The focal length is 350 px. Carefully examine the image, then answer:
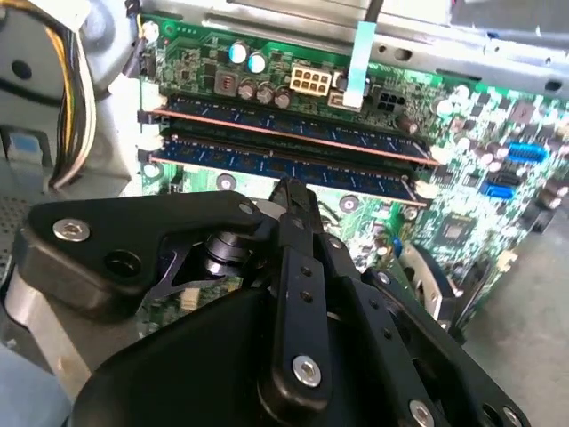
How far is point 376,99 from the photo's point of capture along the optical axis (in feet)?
0.57

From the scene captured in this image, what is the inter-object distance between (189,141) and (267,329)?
131 millimetres

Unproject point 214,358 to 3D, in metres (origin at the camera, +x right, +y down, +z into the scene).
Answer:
(-0.013, 0.027, 0.064)

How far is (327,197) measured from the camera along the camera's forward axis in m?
0.21

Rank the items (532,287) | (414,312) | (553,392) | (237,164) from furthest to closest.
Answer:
1. (532,287)
2. (553,392)
3. (237,164)
4. (414,312)

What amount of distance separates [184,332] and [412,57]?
0.18m

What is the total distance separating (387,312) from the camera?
89mm

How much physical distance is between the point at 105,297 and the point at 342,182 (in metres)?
0.13

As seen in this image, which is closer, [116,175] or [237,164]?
[237,164]

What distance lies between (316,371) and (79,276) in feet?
0.15

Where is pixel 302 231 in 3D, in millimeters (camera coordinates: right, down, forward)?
(6, 6, 113)

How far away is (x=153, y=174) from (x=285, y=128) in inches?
3.48

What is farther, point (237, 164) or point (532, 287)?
point (532, 287)

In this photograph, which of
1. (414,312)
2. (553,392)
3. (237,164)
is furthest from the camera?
(553,392)

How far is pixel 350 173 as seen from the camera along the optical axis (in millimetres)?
188

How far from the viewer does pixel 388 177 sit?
0.635ft

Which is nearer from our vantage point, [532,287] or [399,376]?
[399,376]

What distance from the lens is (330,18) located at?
177 millimetres

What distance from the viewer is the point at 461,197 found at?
0.21m

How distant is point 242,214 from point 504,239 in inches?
7.81

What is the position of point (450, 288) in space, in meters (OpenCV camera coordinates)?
(0.082, 0.037, 0.172)

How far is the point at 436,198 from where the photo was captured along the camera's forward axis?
0.698ft

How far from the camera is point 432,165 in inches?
7.12
